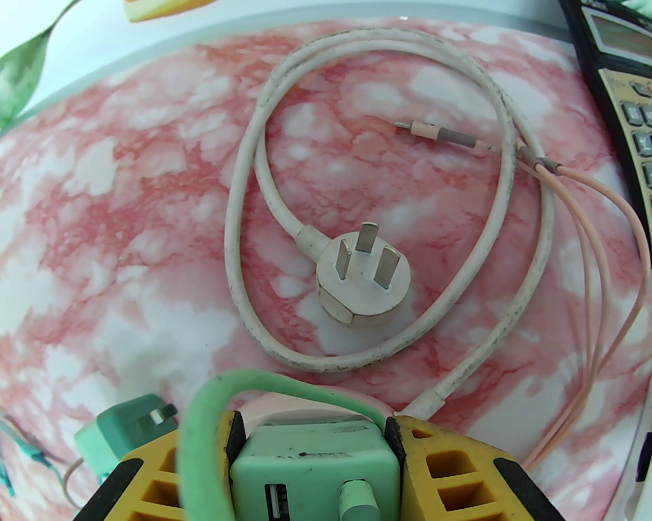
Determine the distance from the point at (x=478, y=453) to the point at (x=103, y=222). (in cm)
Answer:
Around 21.2 centimetres, point to point.
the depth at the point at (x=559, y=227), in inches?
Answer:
About 5.4 inches.
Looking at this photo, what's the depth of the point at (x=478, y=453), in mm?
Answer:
It's 62 millimetres away.
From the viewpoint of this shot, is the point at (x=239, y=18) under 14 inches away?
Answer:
Yes
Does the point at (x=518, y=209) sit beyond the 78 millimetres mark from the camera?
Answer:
Yes
